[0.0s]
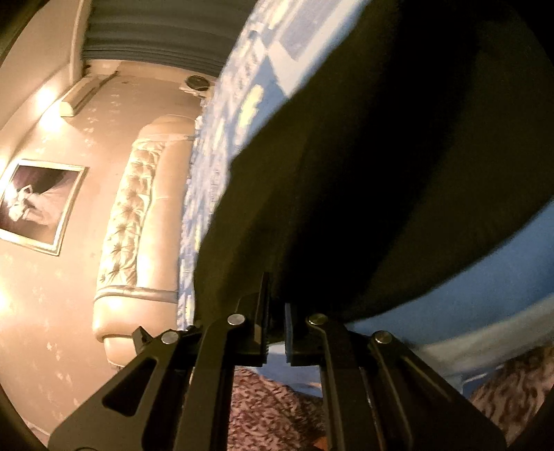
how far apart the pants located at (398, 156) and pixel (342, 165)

roughly 0.030 metres

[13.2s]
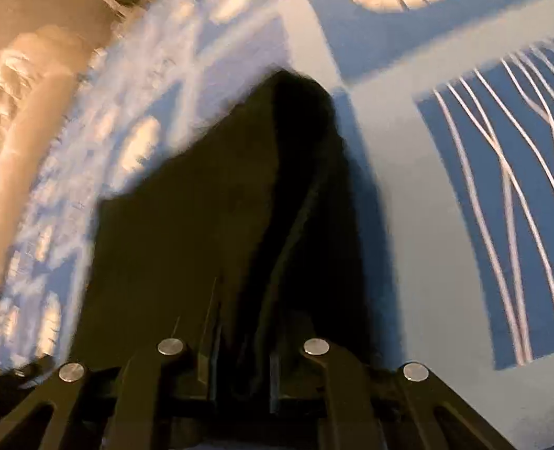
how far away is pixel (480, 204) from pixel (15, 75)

It comes to 1.951 metres.

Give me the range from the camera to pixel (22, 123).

Depth: 1.133 metres.

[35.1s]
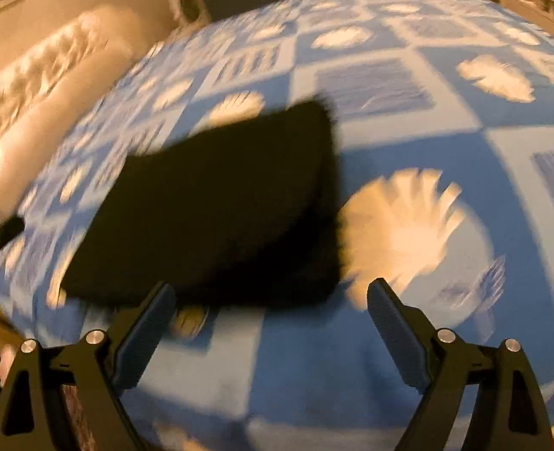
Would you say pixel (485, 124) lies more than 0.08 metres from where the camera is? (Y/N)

Y

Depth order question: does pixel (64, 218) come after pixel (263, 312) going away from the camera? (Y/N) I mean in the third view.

Y

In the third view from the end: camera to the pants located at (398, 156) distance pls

0.087 metres, roughly.

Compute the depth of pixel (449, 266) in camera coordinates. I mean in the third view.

It's 0.162 metres away.

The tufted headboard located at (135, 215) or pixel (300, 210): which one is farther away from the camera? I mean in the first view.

It's the tufted headboard located at (135, 215).

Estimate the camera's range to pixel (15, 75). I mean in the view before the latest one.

Close to 1.161 metres.

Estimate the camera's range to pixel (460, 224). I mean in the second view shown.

It's about 0.145 metres away.

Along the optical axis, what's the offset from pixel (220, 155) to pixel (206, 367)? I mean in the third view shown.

Something like -0.049 metres.

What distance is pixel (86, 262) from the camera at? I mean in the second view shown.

Roughly 0.419 metres.

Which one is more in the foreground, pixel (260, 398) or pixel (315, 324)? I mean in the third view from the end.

Pretty sure it's pixel (315, 324).

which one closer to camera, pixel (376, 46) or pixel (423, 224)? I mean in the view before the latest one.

Pixel (423, 224), I think.

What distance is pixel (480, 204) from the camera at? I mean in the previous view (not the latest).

The camera is 0.140 metres from pixel (480, 204).

